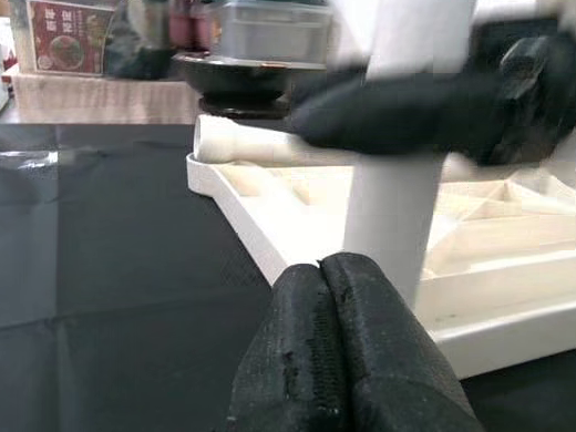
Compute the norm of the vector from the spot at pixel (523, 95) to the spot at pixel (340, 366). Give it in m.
0.113 m

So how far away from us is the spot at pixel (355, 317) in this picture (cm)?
6.9 cm

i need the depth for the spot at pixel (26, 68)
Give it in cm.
115.2 cm

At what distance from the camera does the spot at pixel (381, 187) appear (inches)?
6.3 in

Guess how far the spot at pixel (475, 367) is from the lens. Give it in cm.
21.6 cm

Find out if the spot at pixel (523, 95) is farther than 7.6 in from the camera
Nope

